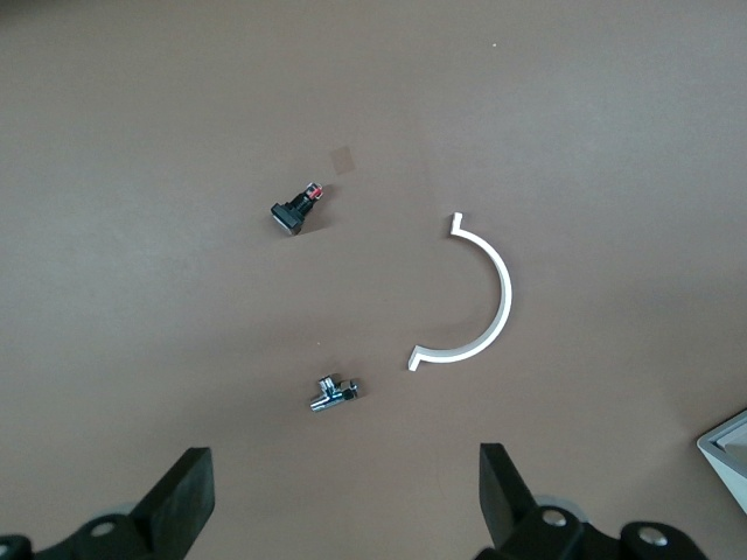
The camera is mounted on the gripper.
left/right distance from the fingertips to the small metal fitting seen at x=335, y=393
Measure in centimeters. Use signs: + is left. +4.1
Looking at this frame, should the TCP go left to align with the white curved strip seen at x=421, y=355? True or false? False.
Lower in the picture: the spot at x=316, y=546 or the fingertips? The spot at x=316, y=546.
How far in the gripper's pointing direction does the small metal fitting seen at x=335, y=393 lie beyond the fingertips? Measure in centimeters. 37.5
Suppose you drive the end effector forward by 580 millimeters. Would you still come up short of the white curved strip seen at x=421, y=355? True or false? False.
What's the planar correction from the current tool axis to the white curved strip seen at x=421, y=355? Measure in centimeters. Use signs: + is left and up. (-6.3, -5.4)
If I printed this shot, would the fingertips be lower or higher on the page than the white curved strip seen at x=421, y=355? Lower.
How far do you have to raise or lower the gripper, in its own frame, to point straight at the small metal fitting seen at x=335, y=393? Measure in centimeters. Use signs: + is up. -10.3
